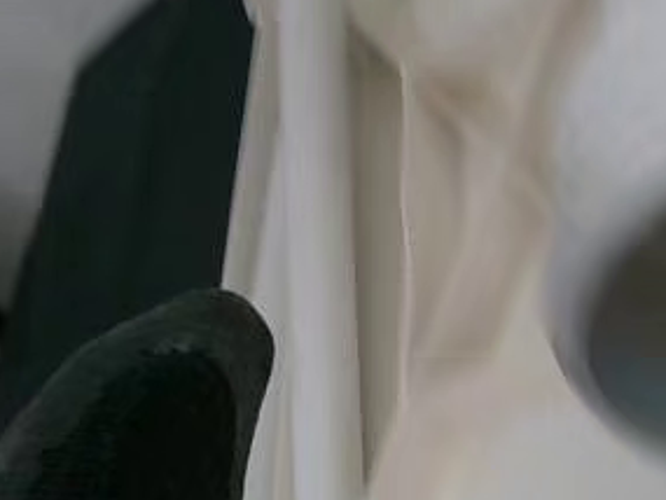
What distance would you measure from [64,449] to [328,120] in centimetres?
39.2

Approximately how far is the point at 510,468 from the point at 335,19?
256 millimetres

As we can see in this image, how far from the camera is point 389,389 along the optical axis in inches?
14.91

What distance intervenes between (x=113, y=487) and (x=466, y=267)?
0.987ft

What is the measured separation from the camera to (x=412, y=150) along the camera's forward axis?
42.1cm

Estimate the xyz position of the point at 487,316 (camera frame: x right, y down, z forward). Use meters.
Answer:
(0.059, 0.025, 0.359)

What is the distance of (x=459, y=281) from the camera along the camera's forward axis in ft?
1.19

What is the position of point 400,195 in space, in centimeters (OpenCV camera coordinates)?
(2.9, -2.3, 40.1)

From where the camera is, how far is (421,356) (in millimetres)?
358

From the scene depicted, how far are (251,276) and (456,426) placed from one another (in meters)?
0.15

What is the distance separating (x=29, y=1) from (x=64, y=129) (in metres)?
0.12

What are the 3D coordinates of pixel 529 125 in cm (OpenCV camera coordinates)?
(7.7, -4.9, 36.7)

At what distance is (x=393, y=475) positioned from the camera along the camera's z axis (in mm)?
359

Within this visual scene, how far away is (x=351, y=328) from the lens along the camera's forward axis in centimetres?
41.0

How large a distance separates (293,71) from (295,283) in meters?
0.12

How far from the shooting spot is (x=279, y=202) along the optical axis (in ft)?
1.48

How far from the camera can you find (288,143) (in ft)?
1.50

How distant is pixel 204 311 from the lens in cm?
9.5
